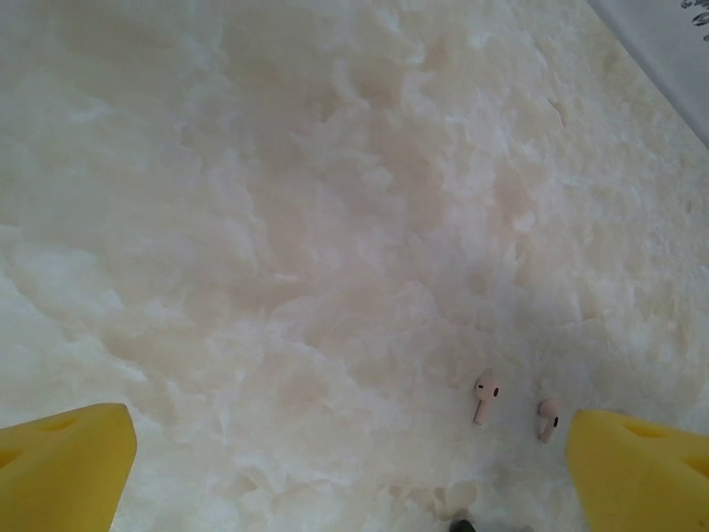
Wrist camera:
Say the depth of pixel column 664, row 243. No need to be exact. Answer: 43 cm
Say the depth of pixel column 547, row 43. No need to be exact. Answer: 35 cm
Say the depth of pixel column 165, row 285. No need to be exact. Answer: 21 cm
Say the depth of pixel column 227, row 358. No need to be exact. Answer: 22 cm
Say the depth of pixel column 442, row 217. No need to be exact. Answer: 29 cm
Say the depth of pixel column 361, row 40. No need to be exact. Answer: 26 cm
